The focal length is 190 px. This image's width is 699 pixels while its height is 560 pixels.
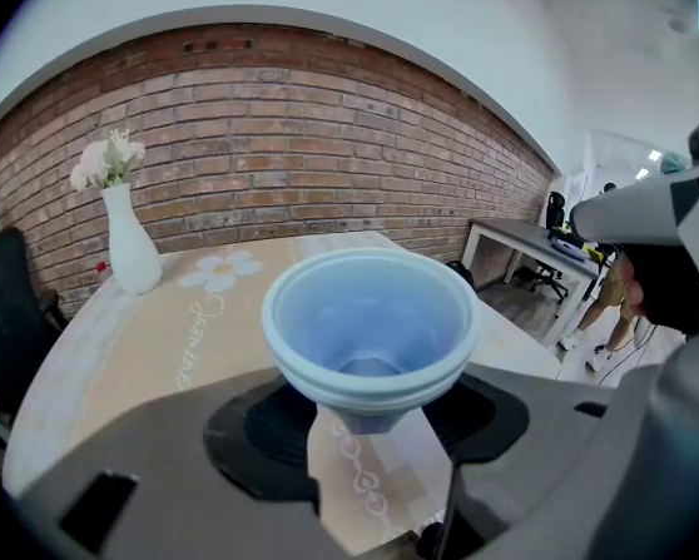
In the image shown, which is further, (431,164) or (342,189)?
(431,164)

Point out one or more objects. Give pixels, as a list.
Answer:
- cup (370, 323)

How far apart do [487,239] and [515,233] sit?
1.475ft

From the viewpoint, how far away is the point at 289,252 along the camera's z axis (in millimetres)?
456

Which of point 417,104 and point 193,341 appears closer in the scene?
point 193,341

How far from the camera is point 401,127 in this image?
24.57 inches

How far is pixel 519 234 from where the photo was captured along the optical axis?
849mm

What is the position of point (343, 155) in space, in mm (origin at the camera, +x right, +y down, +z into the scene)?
(-26, -455, 617)

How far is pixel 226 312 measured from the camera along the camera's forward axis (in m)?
0.265

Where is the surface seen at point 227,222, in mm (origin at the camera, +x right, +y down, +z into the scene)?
(-424, -193, 584)

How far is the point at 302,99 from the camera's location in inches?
18.32

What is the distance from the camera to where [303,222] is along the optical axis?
0.694m

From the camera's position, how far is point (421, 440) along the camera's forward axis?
13.6cm

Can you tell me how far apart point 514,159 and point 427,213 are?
3.270 ft

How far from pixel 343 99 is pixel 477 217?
1099mm

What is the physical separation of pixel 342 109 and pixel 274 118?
0.776 ft

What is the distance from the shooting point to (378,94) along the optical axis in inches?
20.66
